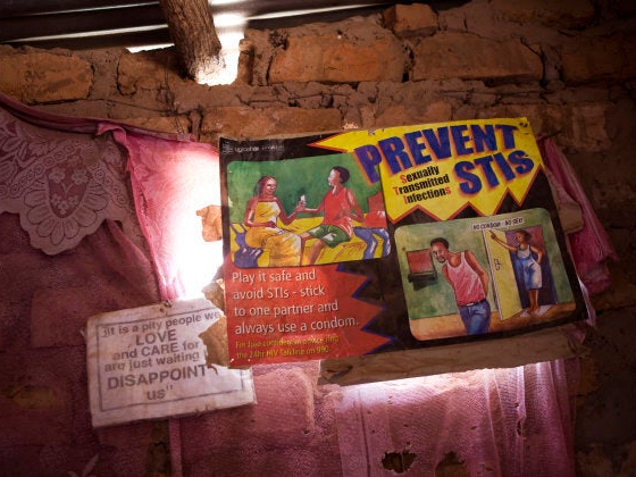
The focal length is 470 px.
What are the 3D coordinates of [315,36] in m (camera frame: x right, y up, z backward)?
(-0.01, 0.60, -1.39)

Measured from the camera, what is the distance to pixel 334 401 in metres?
1.10

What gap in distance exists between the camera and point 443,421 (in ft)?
3.57

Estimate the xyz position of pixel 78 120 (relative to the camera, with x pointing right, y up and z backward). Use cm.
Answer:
(-61, 30, -120)

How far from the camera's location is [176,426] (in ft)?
3.49

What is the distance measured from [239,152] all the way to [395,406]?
0.73 m

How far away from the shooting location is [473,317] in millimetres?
1095

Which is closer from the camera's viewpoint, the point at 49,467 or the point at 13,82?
the point at 49,467

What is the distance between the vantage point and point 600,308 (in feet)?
3.95

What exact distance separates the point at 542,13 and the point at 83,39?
4.58 feet

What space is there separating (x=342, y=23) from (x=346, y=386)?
41.3 inches

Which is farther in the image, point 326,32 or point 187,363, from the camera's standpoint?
point 326,32

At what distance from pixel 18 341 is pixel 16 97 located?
71 centimetres

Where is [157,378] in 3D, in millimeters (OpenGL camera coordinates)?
(-365, -318, -1072)

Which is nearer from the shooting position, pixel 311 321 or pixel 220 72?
pixel 311 321

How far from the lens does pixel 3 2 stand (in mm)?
1352

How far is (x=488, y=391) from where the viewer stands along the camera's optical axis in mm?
1100

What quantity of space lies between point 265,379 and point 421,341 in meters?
0.38

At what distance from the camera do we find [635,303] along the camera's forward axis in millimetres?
1211

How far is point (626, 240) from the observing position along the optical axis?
1.26 m

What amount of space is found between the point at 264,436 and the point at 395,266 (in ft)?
1.63
